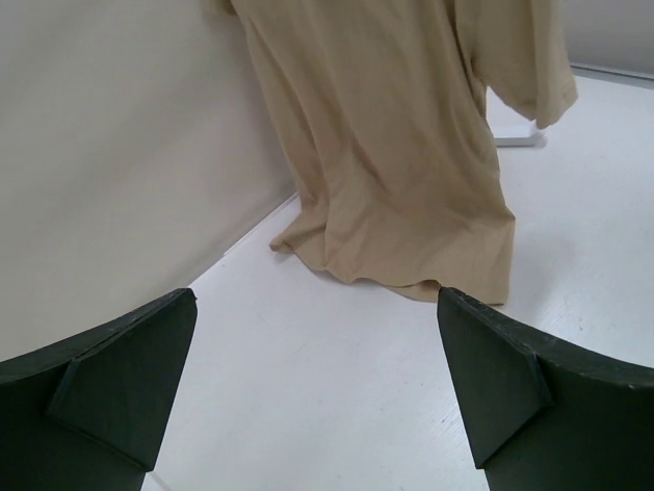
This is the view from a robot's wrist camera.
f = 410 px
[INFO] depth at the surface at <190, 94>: 632 millimetres.
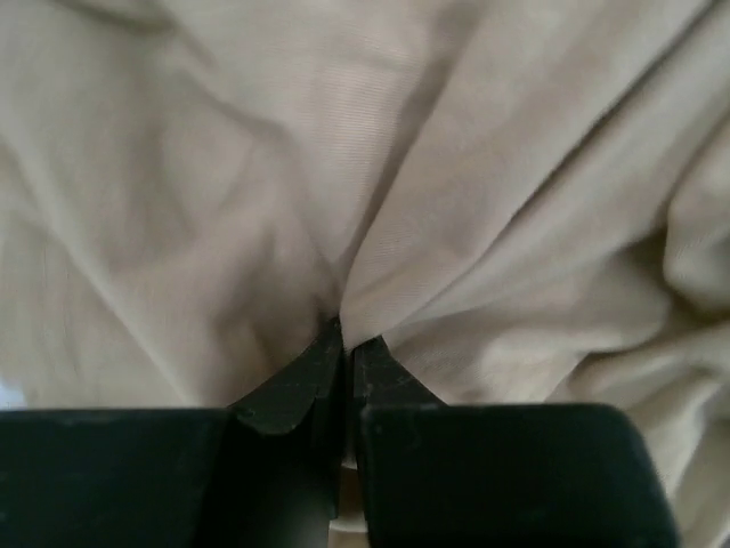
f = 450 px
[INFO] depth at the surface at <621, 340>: 126 millimetres.
